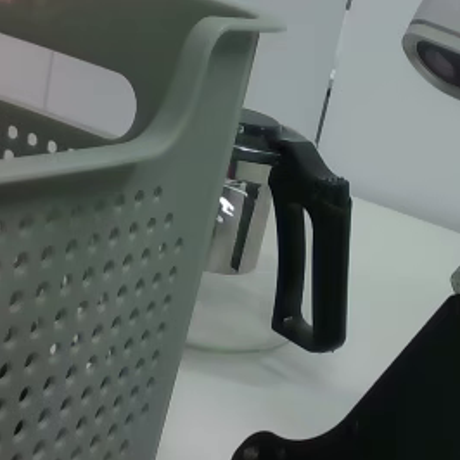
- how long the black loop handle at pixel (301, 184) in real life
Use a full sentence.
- In the real world, the longest dimension of the black loop handle at pixel (301, 184) is about 11.0cm.
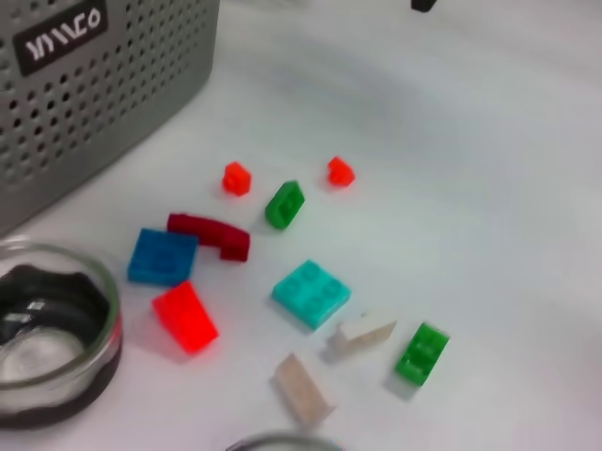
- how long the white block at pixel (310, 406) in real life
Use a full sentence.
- In the real world, the longest dimension of the white block at pixel (310, 406) is about 3.2cm.
